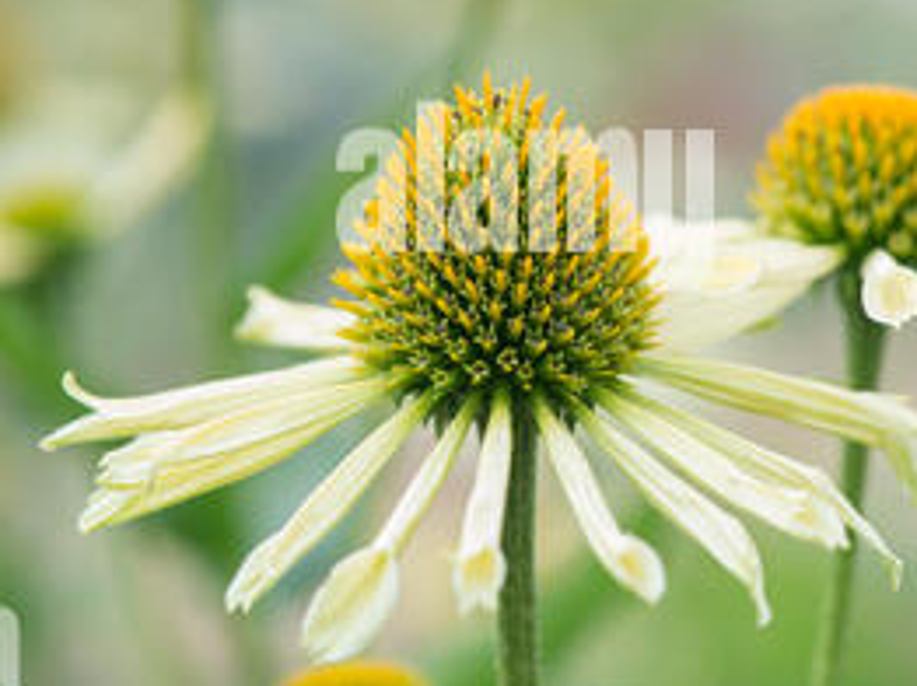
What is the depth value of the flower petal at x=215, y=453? About 293 mm.
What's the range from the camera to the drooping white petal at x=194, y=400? Around 298 mm.
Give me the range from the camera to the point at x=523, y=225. Around 304 mm.
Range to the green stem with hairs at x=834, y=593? I'd estimate 308 mm.
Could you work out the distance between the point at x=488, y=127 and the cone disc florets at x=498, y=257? Looks like 14 mm.
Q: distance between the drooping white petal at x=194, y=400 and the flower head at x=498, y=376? Looks like 32 mm.
